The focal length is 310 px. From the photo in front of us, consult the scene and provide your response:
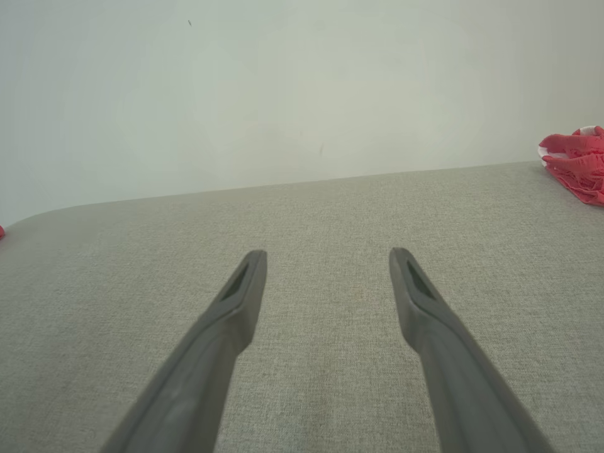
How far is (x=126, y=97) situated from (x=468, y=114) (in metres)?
0.659

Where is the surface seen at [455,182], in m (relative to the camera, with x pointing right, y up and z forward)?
(0.193, 0.057, 0.372)

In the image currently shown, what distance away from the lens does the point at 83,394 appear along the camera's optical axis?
0.213m

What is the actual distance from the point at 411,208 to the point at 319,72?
0.355 meters

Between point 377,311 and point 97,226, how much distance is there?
1.367ft

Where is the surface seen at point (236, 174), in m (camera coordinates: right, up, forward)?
(-0.138, 0.110, 0.685)

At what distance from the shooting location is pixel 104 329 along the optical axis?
0.259 meters

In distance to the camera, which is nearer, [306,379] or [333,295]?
[306,379]

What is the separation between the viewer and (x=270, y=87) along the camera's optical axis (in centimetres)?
59.0

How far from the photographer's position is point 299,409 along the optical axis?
6.65 inches

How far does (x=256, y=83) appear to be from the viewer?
1.944ft

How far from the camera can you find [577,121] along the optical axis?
1.596 ft

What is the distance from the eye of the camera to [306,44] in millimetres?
545

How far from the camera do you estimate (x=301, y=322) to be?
0.220m

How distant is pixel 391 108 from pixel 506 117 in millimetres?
203

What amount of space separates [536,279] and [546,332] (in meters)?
0.050

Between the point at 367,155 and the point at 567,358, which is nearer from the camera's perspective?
the point at 567,358

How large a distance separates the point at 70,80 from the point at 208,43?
0.316 metres

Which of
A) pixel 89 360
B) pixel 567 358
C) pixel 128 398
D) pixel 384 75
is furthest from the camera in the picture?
pixel 384 75

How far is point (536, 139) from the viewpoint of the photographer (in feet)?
1.693

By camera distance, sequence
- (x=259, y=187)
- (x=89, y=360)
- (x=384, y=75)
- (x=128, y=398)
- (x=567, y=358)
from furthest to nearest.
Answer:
(x=384, y=75) > (x=259, y=187) > (x=89, y=360) > (x=128, y=398) > (x=567, y=358)

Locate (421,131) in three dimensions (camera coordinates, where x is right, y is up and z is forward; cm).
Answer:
(22.2, 17.7, 56.0)
